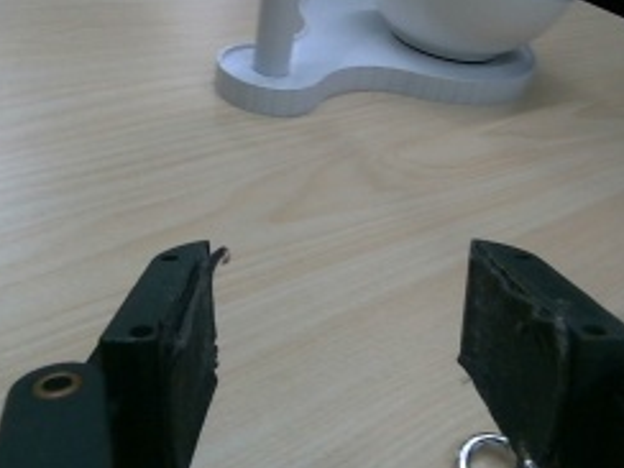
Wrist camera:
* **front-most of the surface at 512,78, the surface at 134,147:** the surface at 134,147
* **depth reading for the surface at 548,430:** 7.4 cm
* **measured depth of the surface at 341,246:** 22.1 cm
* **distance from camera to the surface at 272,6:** 27.4 cm
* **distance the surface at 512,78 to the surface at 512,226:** 14.3 cm
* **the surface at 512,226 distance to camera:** 25.5 cm
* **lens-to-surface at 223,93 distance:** 29.2 cm
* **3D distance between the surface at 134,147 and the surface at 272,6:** 9.8 cm
